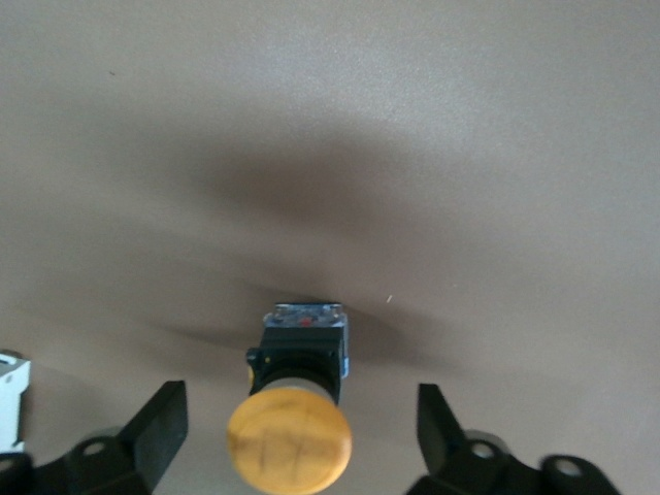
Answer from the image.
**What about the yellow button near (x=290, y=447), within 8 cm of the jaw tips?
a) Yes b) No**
a

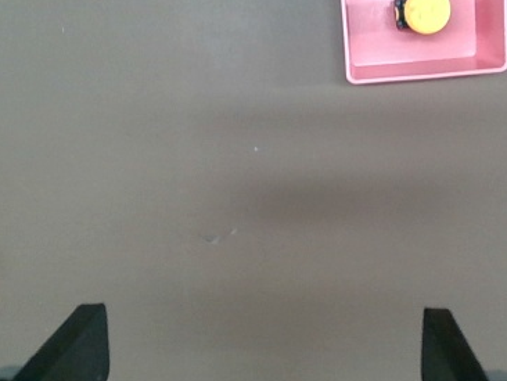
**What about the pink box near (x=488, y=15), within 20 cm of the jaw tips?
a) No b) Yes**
a

